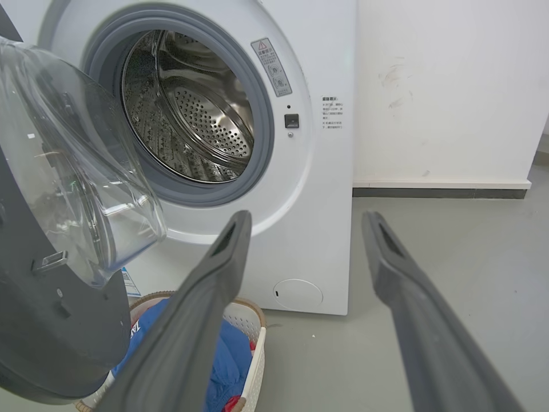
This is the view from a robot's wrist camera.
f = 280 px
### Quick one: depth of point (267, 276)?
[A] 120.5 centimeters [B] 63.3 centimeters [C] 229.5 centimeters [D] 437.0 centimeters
[B]

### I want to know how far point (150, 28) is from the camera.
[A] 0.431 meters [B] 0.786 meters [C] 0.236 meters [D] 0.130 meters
[A]

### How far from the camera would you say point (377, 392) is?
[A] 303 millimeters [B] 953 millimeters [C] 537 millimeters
[C]

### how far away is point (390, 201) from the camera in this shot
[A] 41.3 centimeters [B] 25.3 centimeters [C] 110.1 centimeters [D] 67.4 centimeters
[C]

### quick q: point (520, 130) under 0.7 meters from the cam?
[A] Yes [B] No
[B]

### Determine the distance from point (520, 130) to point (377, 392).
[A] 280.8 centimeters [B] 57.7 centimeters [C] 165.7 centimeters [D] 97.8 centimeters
[D]

